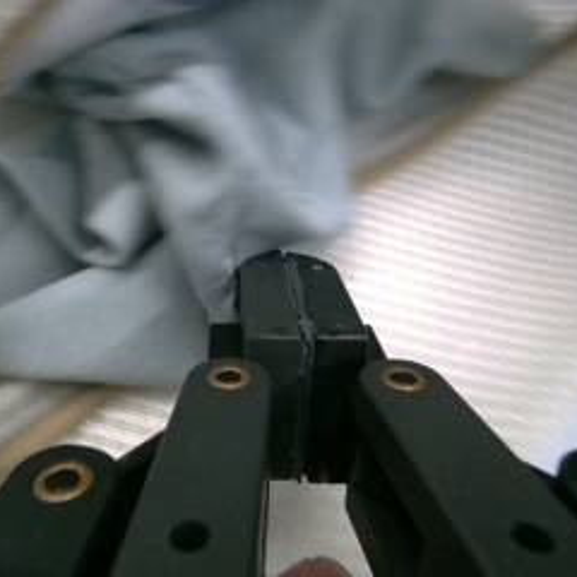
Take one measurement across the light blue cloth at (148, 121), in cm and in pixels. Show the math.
Actual size ≈ 6.0 cm
Edges: (84, 51), (265, 248)
Size in the image = √((265 - 84)² + (248 - 51)²) = 268 px
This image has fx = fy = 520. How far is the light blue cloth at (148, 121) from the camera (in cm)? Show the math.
Depth = focal length · actual size / size in the image = 520 · 6.0 / 268 = 11.6 cm
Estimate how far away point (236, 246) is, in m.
0.112
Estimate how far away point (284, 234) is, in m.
0.113
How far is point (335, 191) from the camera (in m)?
0.119
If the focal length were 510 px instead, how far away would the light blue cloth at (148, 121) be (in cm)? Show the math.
Depth = focal length · actual size / size in the image = 510 · 6.0 / 268 = 11.4 cm
